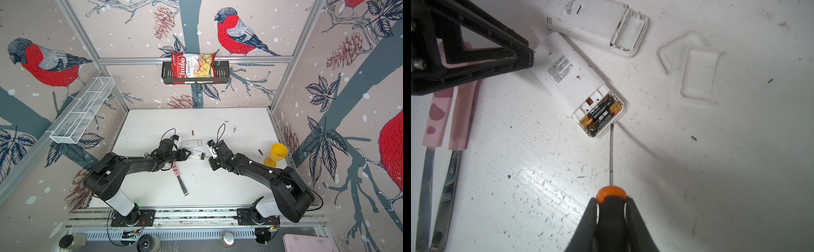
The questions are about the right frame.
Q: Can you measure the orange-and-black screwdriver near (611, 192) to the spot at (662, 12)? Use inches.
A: 8.0 in
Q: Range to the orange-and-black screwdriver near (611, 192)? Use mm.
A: 86 mm
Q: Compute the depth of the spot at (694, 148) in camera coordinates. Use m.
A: 0.147 m
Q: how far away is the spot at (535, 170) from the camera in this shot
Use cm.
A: 16.3 cm
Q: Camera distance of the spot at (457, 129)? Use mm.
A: 174 mm
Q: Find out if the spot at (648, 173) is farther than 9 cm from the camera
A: Yes
